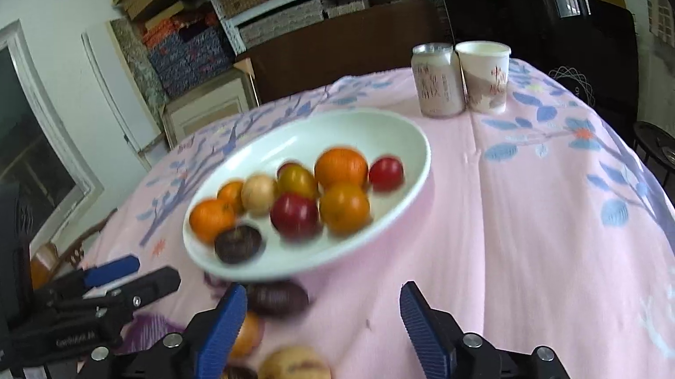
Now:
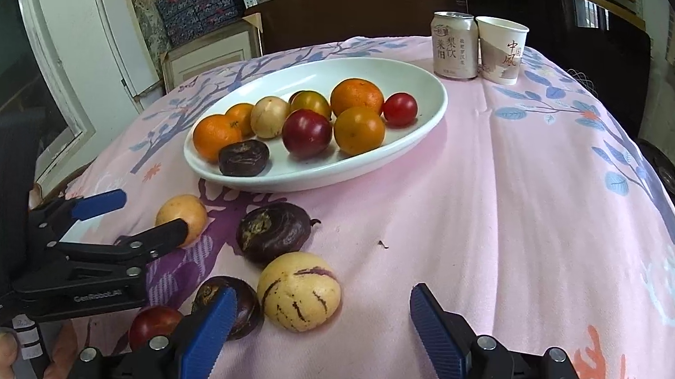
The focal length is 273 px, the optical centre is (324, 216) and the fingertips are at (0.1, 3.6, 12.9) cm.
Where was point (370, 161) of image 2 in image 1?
[357, 239]
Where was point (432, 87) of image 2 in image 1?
[416, 142]
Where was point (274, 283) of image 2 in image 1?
[269, 377]
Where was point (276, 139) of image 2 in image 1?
[268, 215]
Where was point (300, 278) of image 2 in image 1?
[291, 372]
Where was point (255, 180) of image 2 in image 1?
[248, 272]
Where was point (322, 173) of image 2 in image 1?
[310, 262]
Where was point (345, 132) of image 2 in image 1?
[329, 214]
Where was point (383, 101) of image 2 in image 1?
[366, 168]
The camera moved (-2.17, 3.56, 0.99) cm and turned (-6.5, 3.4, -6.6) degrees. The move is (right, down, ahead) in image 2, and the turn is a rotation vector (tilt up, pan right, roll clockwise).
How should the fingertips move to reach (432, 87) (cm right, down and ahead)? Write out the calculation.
Same point in image 1: (416, 142)
Lens distortion: too large to triangulate
Depth: about 22.7 cm
Right of the camera: about 10.4 cm
Down from the camera: about -12.4 cm
Offset = (right, down, depth) - fingertips = (10.4, -12.4, 22.7) - (0.1, 3.6, 12.9) = (10.3, -16.0, 9.8) cm
Would closing now pinch that exact spot? no
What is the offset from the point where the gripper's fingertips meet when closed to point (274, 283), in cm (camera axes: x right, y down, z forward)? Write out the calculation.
Same point in image 1: (269, 377)
Lens distortion: too large to triangulate
Depth: about 12.1 cm
Right of the camera: about -2.3 cm
Down from the camera: about 3.1 cm
Offset = (right, down, depth) - fingertips = (-2.3, 3.1, 12.1) - (0.1, 3.6, 12.9) = (-2.4, -0.5, -0.8) cm
Would closing now pinch that exact spot? maybe
